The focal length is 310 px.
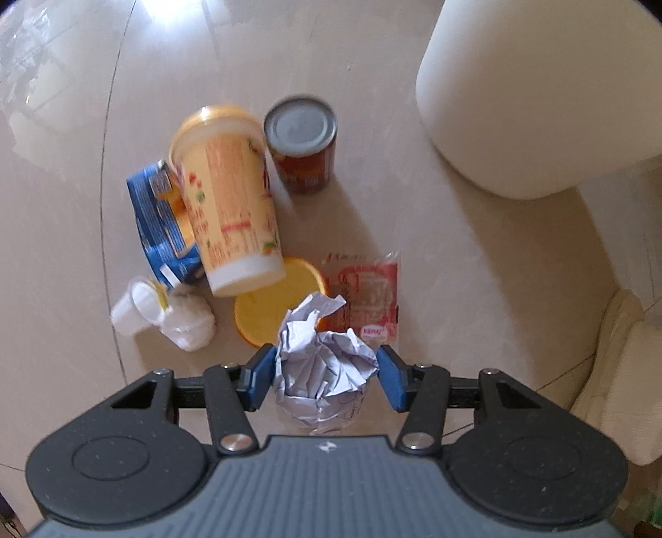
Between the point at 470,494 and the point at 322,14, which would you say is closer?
the point at 470,494

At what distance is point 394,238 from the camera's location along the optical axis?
10.33 inches

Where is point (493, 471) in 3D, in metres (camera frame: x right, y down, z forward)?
(0.032, 0.039, 0.045)

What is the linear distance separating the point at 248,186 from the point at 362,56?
0.218 meters

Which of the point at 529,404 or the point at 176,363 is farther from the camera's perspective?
the point at 176,363

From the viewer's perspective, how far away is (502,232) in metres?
0.266

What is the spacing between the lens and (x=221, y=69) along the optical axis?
27.0 centimetres

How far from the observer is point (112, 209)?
0.241 meters

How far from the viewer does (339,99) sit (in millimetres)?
270

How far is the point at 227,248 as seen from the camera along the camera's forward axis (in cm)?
19.5

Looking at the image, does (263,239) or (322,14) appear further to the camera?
(322,14)

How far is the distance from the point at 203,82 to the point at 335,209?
0.676 feet

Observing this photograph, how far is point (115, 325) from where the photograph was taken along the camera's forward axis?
212 mm

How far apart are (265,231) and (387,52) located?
10.15 inches

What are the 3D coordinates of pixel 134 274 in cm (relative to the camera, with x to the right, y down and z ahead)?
(-17.1, 0.1, 23.4)

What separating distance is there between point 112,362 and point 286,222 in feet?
0.693

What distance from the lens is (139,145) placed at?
252 mm

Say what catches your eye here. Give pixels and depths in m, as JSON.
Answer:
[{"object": "crumpled paper ball", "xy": [327, 368], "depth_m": 0.131}]
